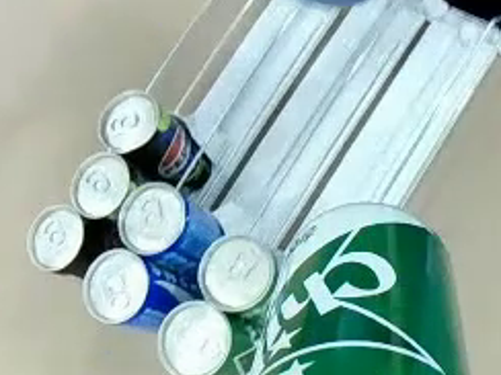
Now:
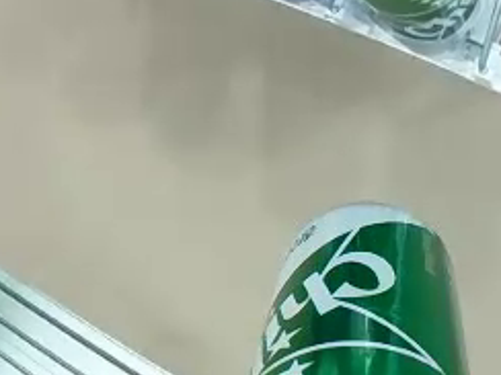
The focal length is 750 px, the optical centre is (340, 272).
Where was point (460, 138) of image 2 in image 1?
out of view
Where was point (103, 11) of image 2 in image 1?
[68, 316]
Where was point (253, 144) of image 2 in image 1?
out of view
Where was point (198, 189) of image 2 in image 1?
out of view
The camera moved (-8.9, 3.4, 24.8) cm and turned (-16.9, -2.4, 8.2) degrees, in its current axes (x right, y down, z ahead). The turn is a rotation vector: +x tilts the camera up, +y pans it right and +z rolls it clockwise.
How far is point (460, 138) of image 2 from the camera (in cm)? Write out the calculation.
Same point in image 1: out of view, so can't triangulate
Depth by eye: about 36.5 cm
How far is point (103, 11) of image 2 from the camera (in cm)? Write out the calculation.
Same point in image 1: (68, 316)
Lens distortion: too large to triangulate
Depth by eye: about 41.2 cm
